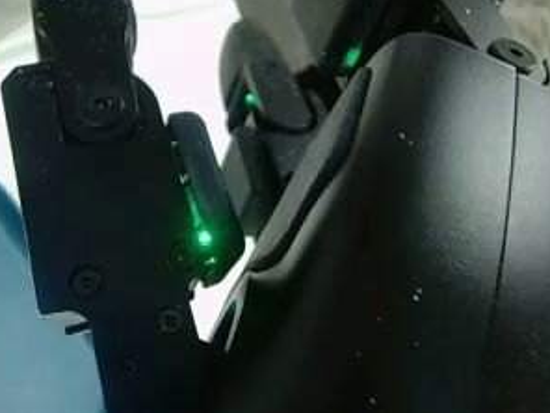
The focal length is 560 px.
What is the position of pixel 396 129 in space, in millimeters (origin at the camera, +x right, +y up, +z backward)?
(14, 9, -68)

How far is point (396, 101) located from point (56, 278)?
48mm

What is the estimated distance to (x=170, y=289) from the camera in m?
0.072

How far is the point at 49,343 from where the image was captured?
26.0 cm

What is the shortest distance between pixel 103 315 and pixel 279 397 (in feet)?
0.083

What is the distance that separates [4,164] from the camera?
26.3 centimetres

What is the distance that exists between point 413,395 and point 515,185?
1.11 inches

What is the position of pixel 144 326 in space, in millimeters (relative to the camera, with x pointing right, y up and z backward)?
(-17, -15, -71)

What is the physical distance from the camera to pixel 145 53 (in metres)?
0.399

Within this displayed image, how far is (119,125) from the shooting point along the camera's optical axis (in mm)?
76

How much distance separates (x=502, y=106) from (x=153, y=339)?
0.053 meters

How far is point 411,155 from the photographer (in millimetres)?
66

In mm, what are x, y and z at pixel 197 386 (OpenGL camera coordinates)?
(-10, -22, -70)

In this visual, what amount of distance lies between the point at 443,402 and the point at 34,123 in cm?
6.0

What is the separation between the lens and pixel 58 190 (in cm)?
7.3

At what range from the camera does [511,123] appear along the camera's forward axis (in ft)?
0.240

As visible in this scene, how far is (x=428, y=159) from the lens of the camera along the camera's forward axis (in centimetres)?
6.6
